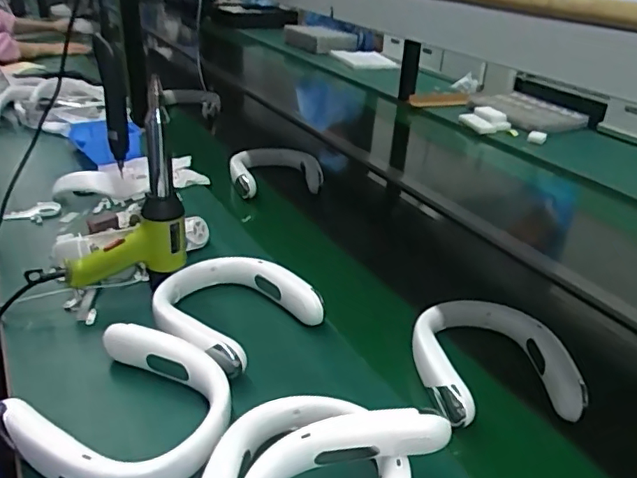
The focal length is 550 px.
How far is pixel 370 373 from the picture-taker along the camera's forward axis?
73.5cm

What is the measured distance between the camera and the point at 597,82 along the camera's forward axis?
67.07 inches

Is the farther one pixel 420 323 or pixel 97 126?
pixel 97 126

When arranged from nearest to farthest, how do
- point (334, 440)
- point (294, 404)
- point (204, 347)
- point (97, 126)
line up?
point (334, 440), point (294, 404), point (204, 347), point (97, 126)

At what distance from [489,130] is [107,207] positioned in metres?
1.154

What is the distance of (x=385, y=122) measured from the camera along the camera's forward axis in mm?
2074

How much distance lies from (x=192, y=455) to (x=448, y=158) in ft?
5.575

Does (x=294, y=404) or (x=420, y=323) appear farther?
(x=420, y=323)

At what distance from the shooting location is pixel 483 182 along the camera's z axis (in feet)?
7.127

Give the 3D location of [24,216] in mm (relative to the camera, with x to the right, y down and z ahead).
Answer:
(-514, -39, 974)

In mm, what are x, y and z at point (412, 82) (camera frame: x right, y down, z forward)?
(378, -630, 2179)

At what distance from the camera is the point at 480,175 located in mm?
2116

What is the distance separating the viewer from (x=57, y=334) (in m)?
0.728

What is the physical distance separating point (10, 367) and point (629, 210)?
1501 millimetres

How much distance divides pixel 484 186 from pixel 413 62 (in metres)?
0.570

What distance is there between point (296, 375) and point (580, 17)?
0.566 metres

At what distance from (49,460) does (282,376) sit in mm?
324

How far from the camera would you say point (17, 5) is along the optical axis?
7.778 feet

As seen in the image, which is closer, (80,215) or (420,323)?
(420,323)

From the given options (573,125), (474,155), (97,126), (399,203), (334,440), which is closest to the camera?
(334,440)

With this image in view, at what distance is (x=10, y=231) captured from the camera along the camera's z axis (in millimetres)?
945

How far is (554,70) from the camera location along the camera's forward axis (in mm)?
1929

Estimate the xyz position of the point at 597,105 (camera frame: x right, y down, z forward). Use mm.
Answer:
(908, -435, 1742)
